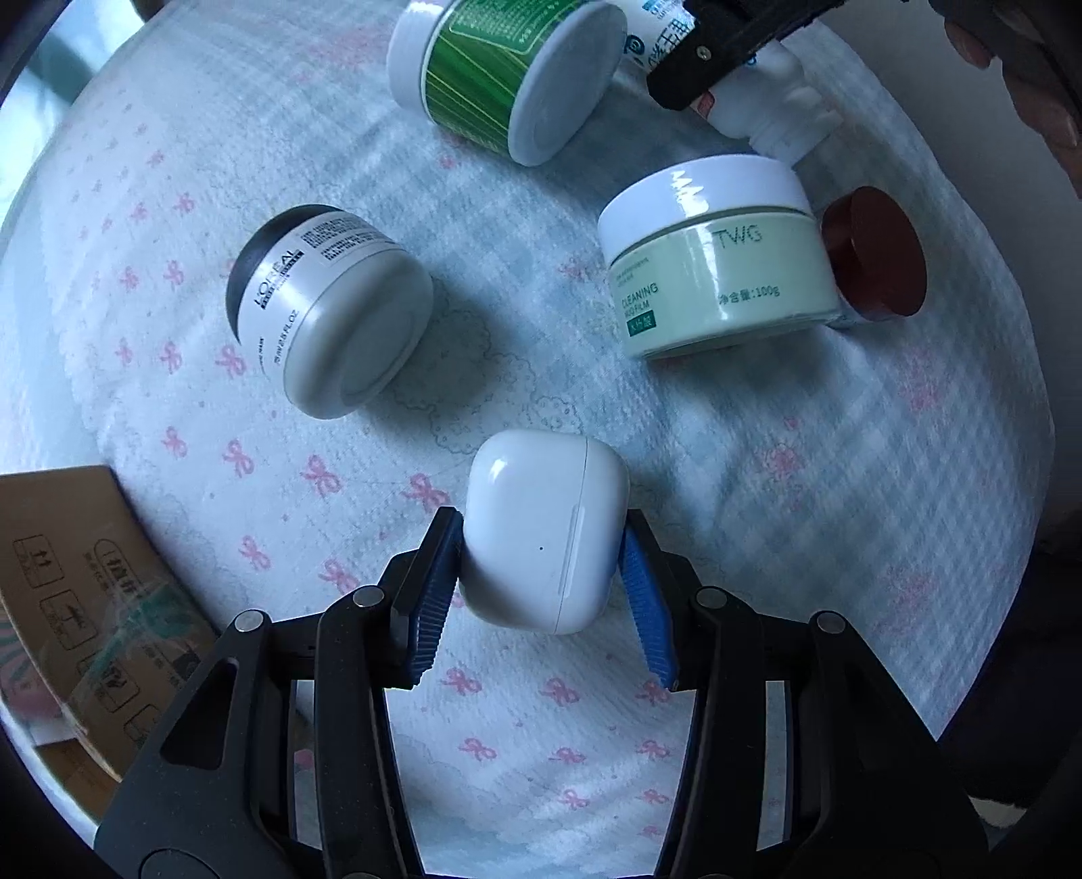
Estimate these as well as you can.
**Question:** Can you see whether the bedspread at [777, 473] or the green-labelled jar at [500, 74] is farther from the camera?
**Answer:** bedspread

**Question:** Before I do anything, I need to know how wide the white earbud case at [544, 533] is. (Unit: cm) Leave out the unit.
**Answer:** 4.1

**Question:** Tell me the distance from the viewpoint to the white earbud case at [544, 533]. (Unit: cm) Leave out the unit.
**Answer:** 10.1

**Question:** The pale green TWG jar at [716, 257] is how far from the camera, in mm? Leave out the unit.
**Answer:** 86

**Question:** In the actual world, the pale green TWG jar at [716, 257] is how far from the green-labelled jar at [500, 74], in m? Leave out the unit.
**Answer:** 0.074

